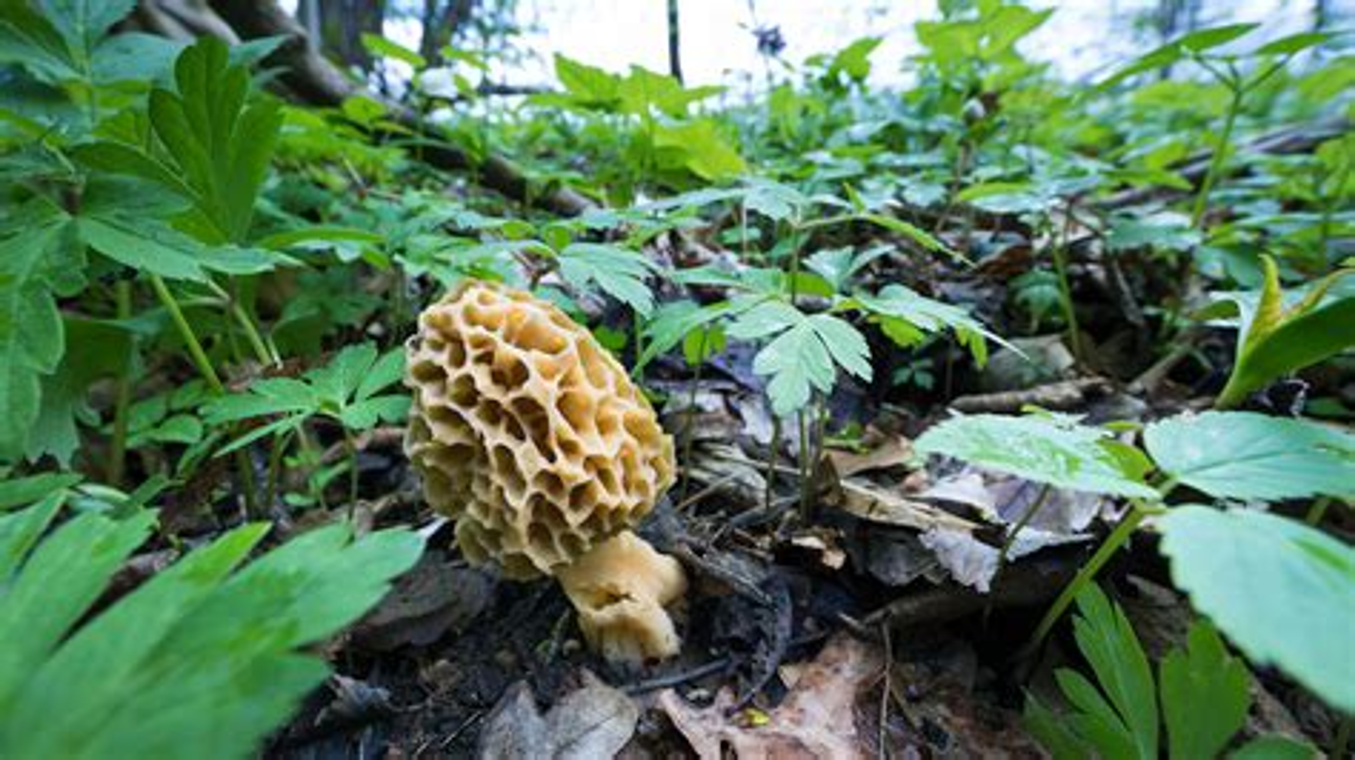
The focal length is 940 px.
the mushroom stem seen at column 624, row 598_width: 0.03 m.
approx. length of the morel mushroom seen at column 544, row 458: 0.10 m.
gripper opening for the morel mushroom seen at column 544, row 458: 0.06 m.
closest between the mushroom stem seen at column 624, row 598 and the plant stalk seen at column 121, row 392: The mushroom stem.
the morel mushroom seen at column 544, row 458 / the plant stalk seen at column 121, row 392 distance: 0.14 m.
